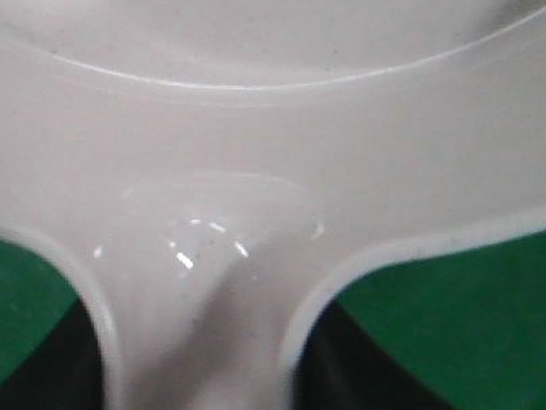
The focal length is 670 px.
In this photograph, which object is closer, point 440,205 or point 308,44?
point 440,205

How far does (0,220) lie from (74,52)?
62 millimetres

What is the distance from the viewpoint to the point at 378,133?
0.415 feet

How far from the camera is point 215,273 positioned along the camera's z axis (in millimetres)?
118

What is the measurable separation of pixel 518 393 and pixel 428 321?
39 millimetres

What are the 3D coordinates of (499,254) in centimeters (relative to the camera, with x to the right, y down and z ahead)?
(5.9, 1.3, 19.0)

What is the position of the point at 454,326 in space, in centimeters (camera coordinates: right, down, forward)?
(5.0, 3.3, 19.8)

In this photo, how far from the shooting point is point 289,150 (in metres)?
0.14

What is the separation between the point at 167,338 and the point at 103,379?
10 mm

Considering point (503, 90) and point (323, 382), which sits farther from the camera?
point (503, 90)

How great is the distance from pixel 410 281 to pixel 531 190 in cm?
8.6

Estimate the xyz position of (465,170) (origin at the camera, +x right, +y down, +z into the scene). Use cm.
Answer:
(3.1, -0.6, 11.4)

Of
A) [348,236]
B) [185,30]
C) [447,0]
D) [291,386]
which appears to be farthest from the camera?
[185,30]

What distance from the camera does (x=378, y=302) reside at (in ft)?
0.66

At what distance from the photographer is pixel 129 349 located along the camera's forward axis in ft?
0.34

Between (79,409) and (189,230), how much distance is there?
1.44 inches

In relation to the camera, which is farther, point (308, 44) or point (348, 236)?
point (308, 44)

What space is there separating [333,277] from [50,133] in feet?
0.24

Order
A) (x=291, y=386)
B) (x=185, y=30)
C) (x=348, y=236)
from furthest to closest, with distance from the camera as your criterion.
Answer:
(x=185, y=30), (x=348, y=236), (x=291, y=386)

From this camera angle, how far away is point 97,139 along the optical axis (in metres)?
0.14

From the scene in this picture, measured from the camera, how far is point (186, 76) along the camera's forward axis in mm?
154

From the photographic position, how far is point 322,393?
0.282 ft

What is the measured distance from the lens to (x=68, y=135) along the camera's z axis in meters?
0.14
